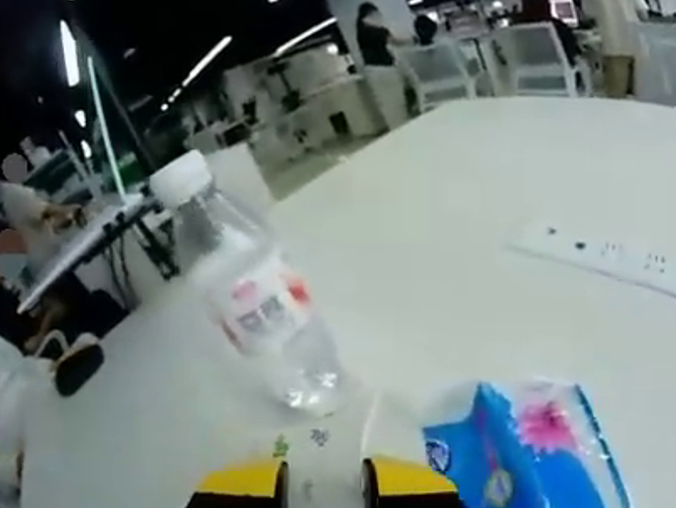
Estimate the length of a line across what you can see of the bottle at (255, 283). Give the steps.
Physical size ≈ 5.1 cm
Edge pixels: (210, 314), (287, 263)
Size in the image = √((287 - 210)² + (314 - 263)²) = 92 px
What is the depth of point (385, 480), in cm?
9.0
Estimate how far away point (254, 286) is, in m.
0.182
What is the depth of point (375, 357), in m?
0.255
